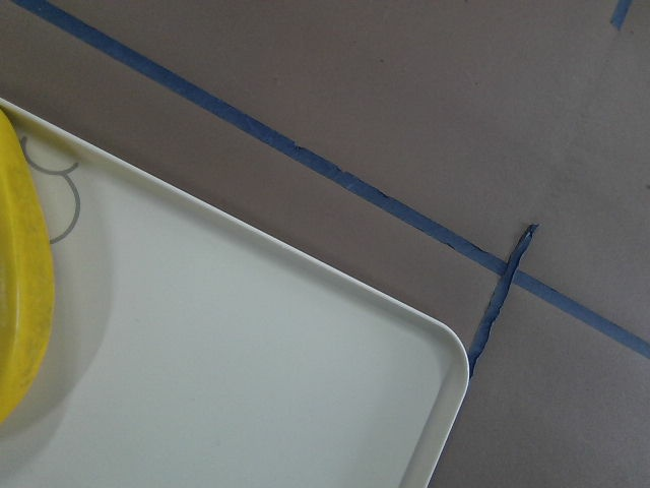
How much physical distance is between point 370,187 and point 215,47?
12.7 cm

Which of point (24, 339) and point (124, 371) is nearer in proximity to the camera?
point (24, 339)

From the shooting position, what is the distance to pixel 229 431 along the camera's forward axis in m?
0.275

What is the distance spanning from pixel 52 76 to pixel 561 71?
13.14 inches

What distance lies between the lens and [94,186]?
0.872 feet

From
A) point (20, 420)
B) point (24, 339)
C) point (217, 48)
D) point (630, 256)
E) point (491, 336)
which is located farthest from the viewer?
point (630, 256)

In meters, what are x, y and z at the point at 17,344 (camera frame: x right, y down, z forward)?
(-0.147, 0.046, 0.224)

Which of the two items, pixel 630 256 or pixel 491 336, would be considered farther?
pixel 630 256

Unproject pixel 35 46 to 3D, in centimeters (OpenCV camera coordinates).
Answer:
(-16.3, -11.2, 26.4)

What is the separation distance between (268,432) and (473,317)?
151 millimetres

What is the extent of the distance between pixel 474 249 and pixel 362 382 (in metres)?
0.116

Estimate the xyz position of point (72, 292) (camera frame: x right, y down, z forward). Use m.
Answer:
(-0.140, 0.025, 0.261)

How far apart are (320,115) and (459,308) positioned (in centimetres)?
15.5

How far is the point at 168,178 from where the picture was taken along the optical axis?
0.276m

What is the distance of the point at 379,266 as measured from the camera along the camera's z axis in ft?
0.991

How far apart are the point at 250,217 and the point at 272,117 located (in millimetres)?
63

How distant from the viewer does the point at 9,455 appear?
249mm

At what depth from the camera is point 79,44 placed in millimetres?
269

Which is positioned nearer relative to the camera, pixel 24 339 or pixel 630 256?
pixel 24 339

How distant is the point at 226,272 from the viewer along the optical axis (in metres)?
0.280

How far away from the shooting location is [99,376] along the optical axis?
0.261 m

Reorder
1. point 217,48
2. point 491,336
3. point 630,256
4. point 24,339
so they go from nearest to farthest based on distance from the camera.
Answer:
point 24,339 < point 217,48 < point 491,336 < point 630,256

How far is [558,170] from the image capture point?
0.335 metres
